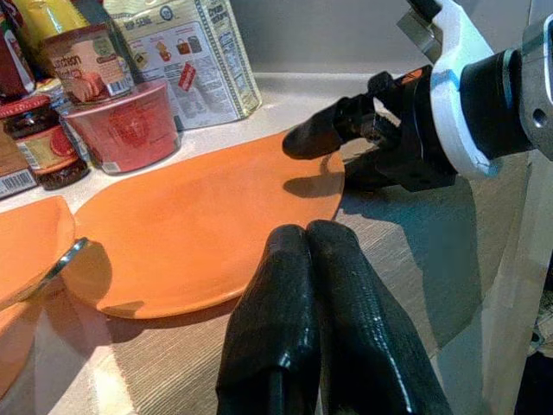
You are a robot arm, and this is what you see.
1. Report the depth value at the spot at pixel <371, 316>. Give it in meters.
0.061
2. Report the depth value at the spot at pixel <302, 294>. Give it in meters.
0.066
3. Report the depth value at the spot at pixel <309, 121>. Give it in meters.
0.219
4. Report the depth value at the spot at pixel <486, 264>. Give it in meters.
0.279
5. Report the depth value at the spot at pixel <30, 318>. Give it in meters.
0.145
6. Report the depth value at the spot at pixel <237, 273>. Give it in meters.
0.198
